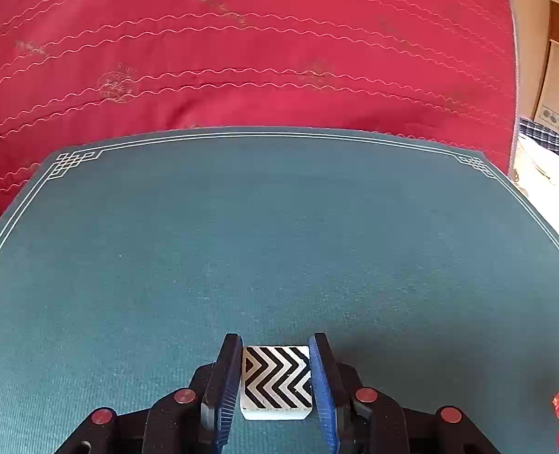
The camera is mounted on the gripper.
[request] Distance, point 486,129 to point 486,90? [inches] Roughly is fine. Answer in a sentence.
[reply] They're about 4 in apart.
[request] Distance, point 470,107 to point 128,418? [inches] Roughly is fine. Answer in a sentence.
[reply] They're about 30 in apart.
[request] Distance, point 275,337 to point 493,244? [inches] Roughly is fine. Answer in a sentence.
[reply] They're about 10 in apart.
